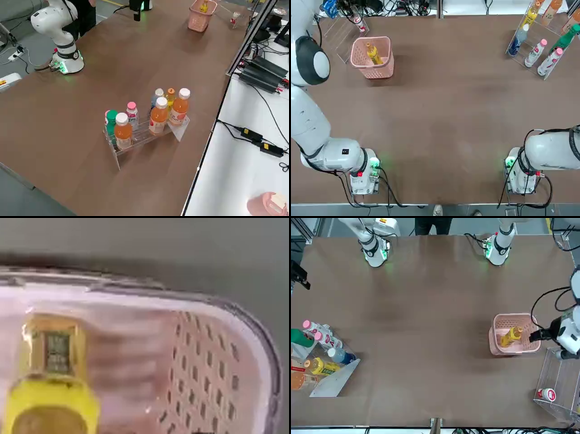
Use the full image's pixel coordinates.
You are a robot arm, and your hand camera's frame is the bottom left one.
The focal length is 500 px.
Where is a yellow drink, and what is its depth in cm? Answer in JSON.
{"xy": [50, 400], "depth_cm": 31.1}
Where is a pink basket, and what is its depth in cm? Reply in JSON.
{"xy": [230, 372], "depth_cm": 35.6}
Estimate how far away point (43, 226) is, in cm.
46.4
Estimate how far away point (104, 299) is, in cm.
30.8
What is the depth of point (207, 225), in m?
0.471
